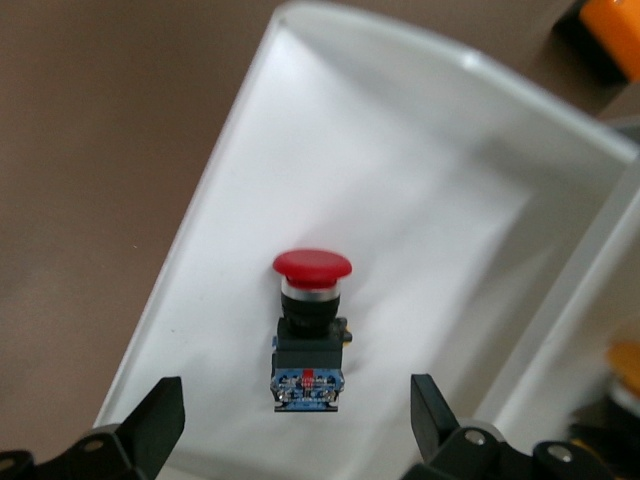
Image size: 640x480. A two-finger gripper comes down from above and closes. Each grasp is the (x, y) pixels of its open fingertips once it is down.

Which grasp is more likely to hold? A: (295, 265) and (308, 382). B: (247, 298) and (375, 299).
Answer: B

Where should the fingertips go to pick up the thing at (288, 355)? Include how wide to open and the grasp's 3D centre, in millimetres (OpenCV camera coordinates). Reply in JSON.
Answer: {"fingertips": [[254, 327], [367, 325]], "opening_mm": 67, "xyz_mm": [-6, 50, 227]}

